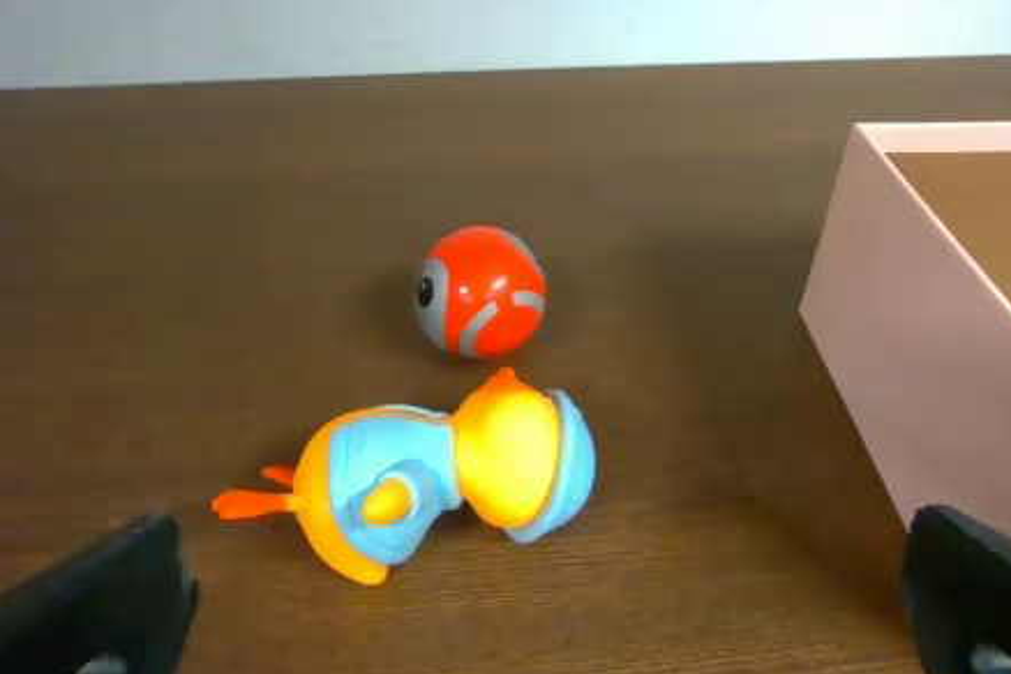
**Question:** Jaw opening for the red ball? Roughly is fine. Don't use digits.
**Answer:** two inches

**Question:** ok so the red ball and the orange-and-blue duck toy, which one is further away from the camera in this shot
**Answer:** the red ball

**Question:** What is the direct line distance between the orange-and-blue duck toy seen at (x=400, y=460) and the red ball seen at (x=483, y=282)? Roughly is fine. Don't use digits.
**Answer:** four inches

